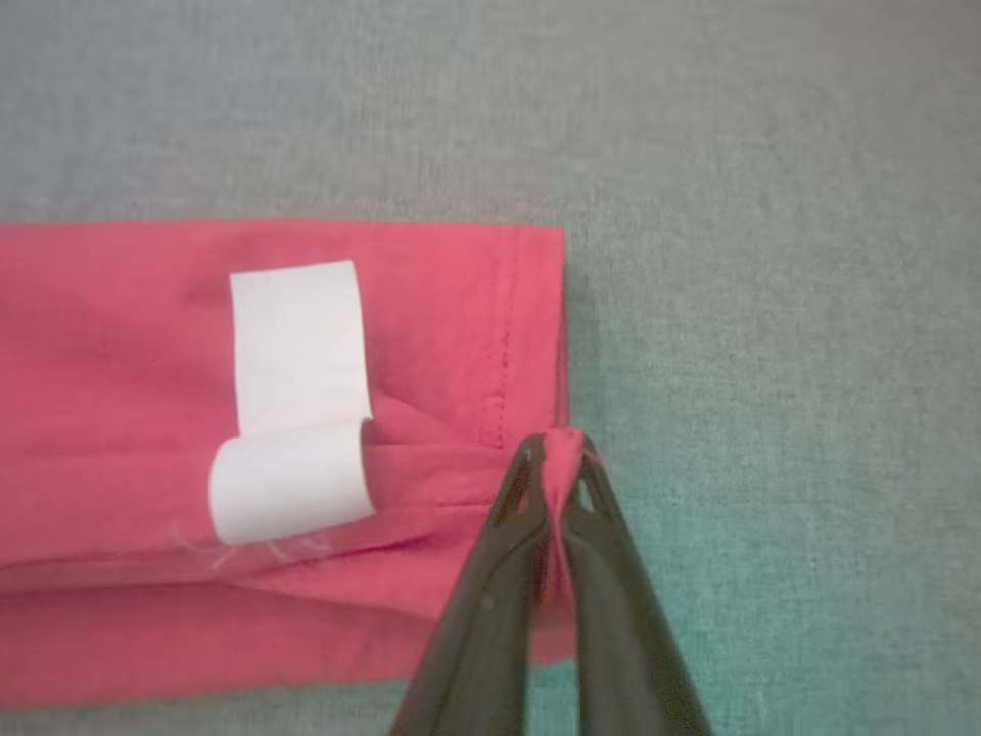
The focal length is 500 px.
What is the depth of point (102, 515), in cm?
8.7
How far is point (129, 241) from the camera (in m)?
0.115
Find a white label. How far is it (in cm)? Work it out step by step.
Position in the image: (297, 347)
Edges: (236, 403), (369, 400)
Apparent span = sqrt((369 - 236)^2 + (403 - 400)^2) = 133 px
Actual span: about 2.6 cm
Distance from the camera = focal length * actual span / apparent span = 500 * 2.6 / 133 = 9.8 cm
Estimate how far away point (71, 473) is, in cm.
9.0
